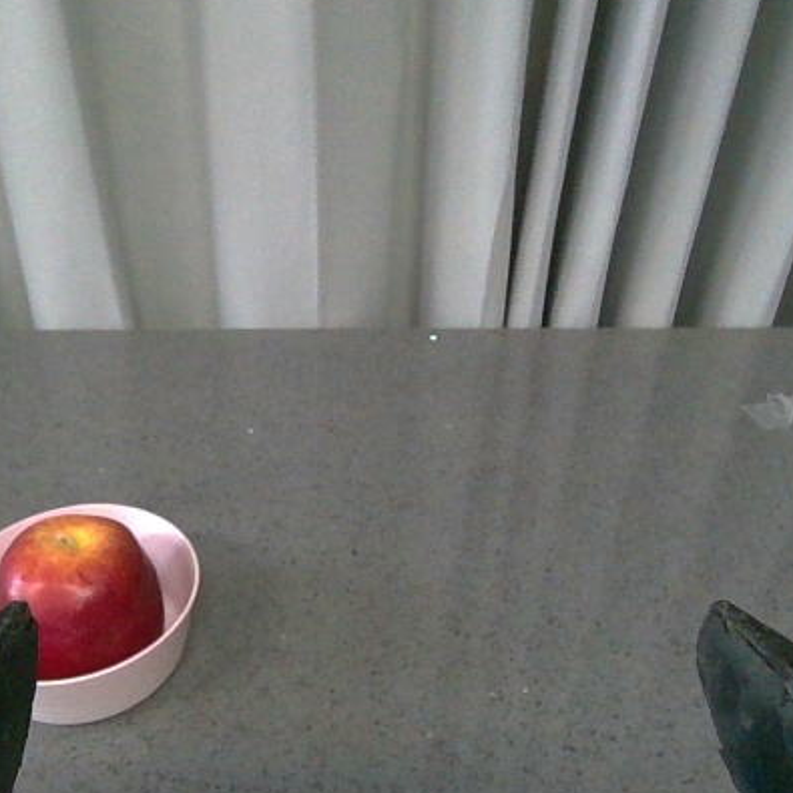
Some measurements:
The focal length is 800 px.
Input: Looking at the gripper, is the bowl at (89,697) off to its left or its right?
Output: left
Input: If we only count the gripper's forward direction, how far is the bowl at (89,697) from the fingertips?
Output: approximately 0.176 m
Input: need to line the fingers up with the apple at (85,577), which way, left or right?
Output: left
Input: Robot self-check: advance 0.4 m in gripper direction; still short of the apple at (85,577)? Answer yes or no.
Output: no
Input: In the picture from the camera on the wrist, what's the up/down difference between the bowl at (89,697) and the gripper's direction line?
Output: down by 0.207 m
